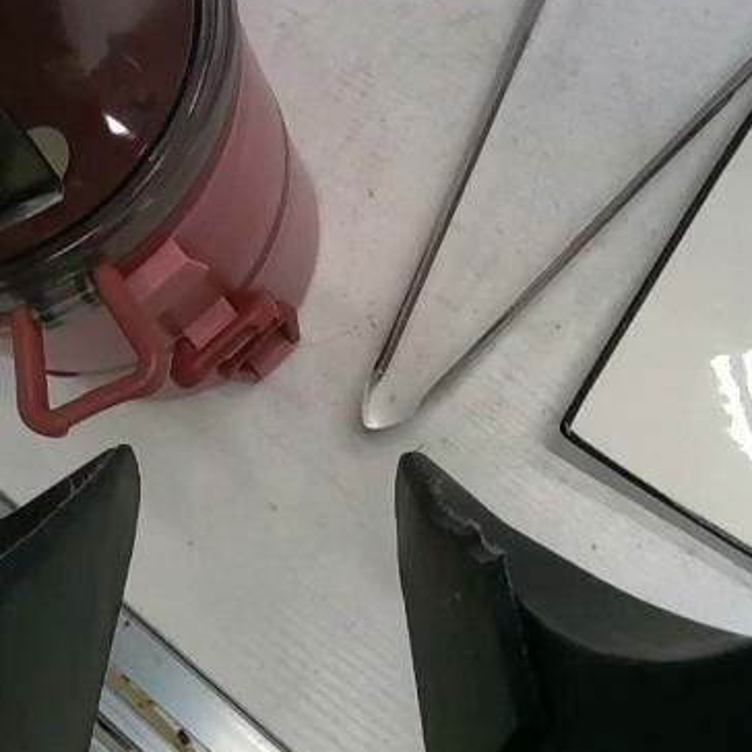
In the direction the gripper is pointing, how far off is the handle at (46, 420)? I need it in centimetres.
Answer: Measured along the approach axis, the fingertips are short of the handle at (46, 420) by 3.4 centimetres.
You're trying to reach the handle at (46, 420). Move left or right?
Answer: The handle at (46, 420) is positioned to the gripper's left.
